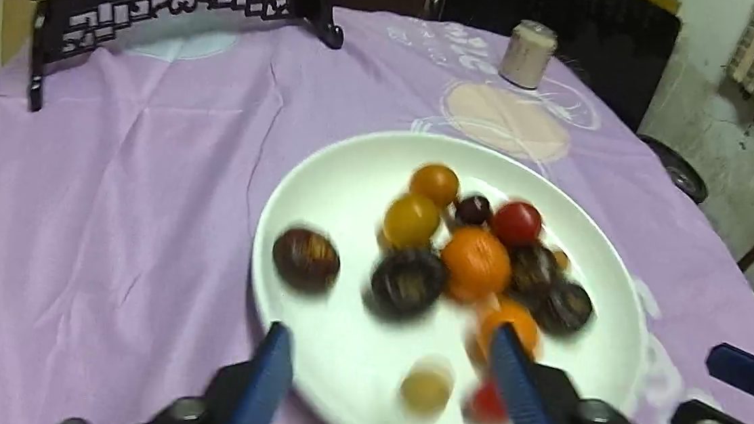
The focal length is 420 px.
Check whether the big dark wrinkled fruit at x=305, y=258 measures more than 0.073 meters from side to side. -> no
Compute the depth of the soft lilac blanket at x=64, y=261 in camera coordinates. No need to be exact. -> roughly 0.20 meters
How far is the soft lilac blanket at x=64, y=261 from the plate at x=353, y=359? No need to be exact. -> roughly 0.19 meters
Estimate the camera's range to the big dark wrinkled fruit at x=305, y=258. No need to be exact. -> roughly 0.22 meters
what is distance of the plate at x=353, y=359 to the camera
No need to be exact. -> roughly 0.21 meters
